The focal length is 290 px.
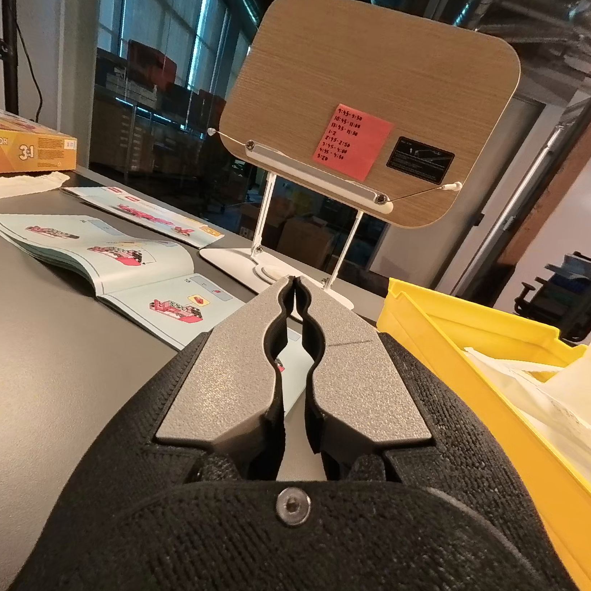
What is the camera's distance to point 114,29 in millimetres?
3226

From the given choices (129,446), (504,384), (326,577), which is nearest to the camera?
(326,577)

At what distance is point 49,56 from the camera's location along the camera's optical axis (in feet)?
8.339

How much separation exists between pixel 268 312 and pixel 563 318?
739 millimetres

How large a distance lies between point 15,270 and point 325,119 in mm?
378

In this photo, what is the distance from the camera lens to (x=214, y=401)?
0.237 feet

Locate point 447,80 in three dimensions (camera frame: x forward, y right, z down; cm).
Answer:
(35.8, 18.2, -25.5)

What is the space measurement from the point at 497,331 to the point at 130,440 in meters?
0.362

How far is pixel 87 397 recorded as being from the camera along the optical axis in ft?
0.564

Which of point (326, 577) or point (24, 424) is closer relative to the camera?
point (326, 577)

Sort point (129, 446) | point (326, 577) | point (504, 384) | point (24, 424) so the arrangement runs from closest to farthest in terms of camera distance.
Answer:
point (326, 577) → point (129, 446) → point (24, 424) → point (504, 384)

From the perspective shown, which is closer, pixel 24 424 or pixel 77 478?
pixel 77 478

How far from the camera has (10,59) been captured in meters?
0.725

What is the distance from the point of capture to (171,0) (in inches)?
150.56

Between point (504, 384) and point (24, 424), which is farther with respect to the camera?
point (504, 384)

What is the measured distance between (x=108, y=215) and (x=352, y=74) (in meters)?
0.400

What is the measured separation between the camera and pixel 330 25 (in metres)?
0.395

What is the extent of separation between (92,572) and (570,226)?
462.2 centimetres

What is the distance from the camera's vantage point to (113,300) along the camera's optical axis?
25.4cm

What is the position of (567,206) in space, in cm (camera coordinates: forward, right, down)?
(328.9, 304.9, -97.2)

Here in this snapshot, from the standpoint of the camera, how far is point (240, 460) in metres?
0.070

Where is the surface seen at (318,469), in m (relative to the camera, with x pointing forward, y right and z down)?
(0.183, 0.015, 0.114)

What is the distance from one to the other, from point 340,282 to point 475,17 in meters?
3.296
